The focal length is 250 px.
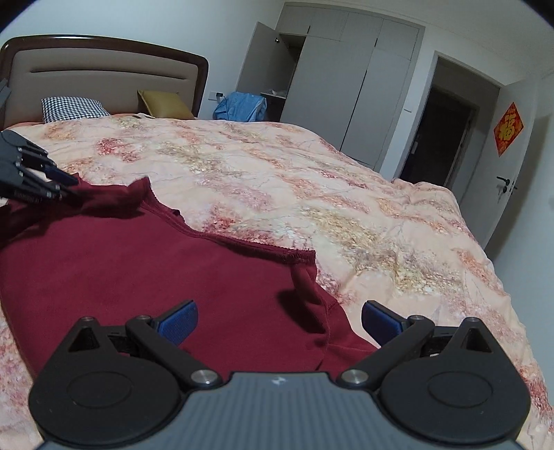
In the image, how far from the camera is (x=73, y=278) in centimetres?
17.0

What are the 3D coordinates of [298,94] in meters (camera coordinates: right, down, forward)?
(0.202, -1.677, 2.626)

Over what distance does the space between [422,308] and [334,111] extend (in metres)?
2.699

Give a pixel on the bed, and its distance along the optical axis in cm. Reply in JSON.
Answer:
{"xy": [311, 194], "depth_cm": 62.7}

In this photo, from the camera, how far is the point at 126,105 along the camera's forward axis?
54.37 inches

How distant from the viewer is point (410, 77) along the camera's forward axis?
2.042m

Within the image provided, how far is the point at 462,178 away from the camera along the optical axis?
3007mm

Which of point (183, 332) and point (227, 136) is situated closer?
point (183, 332)

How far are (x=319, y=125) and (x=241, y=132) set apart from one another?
5.327 ft

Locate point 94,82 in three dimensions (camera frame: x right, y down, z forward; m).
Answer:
(-1.201, -1.007, 1.084)

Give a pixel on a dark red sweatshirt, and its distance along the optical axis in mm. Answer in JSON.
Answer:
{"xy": [145, 270], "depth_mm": 219}

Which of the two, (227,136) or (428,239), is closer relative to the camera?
(428,239)

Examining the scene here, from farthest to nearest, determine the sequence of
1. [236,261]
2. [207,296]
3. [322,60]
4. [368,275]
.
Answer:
[322,60] > [368,275] > [236,261] > [207,296]

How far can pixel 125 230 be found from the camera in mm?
267

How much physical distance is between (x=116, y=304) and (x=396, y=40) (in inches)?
123.45

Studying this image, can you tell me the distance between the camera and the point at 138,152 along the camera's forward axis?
21.85 inches

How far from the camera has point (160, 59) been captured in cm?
143.4

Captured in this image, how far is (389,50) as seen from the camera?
2.016 meters

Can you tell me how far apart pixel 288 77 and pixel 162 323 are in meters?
3.850
